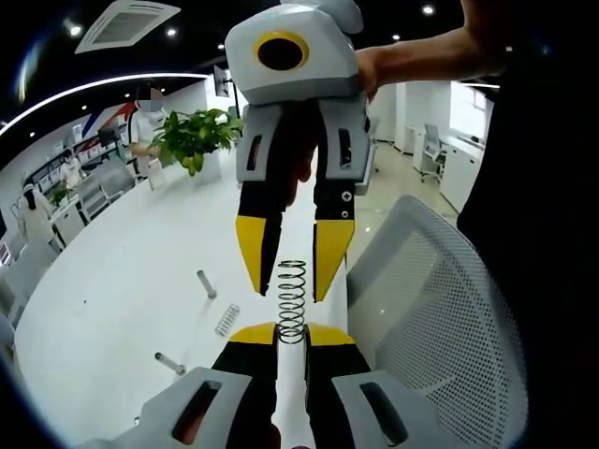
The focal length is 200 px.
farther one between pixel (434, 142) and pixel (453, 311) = Pixel (434, 142)
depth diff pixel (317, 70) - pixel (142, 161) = -99.5 cm
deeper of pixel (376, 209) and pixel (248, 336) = Pixel (376, 209)
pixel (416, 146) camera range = 279.9 cm
